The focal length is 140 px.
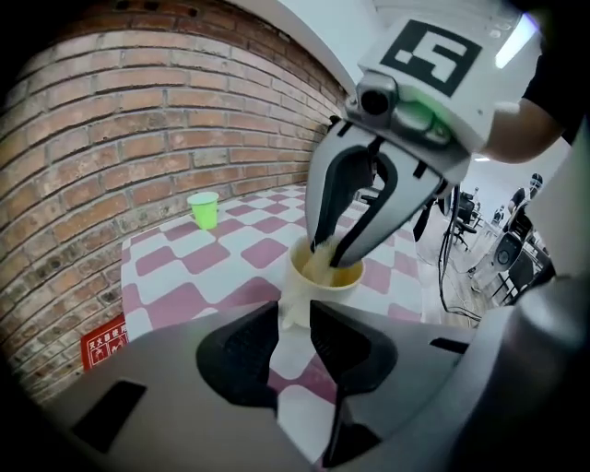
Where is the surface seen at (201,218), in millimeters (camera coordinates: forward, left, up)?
(297, 225, 39)

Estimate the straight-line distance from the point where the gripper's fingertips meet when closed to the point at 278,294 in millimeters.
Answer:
106

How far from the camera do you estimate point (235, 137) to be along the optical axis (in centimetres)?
39.8

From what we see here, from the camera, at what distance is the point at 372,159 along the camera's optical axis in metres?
0.115

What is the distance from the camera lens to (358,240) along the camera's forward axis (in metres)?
0.114

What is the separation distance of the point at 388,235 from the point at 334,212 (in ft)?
0.180

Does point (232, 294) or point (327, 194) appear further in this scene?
point (232, 294)

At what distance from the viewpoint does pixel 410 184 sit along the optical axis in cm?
9.6

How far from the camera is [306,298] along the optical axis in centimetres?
12.5

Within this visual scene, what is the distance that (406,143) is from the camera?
94 millimetres

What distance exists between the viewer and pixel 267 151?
534 millimetres

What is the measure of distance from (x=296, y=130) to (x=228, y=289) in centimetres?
73.7

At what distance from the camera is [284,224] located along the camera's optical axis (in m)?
0.380

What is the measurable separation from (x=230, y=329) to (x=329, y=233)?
0.364 ft

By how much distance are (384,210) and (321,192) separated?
0.191ft

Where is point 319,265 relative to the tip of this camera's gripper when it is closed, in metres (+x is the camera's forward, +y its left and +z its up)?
(0.015, -0.014, 0.025)

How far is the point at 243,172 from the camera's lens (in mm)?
490

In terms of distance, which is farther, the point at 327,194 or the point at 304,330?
the point at 304,330

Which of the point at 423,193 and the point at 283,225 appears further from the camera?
the point at 283,225

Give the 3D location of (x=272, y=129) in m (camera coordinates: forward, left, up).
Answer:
(0.498, 0.097, 0.437)

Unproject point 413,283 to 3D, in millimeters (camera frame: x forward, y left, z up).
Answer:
(237, -250, -105)

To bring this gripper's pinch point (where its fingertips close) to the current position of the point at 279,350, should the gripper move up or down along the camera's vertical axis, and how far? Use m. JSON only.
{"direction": "down", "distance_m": 0.084}

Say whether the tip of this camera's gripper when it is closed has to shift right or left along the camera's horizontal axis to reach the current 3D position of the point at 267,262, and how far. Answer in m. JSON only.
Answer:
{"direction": "left", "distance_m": 0.060}

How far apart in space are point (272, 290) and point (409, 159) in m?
0.235

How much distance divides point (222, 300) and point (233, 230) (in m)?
0.189

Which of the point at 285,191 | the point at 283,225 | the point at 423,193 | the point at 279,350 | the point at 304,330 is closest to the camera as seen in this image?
the point at 423,193

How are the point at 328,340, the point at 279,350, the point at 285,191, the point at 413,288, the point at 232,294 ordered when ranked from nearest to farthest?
the point at 328,340, the point at 279,350, the point at 232,294, the point at 413,288, the point at 285,191
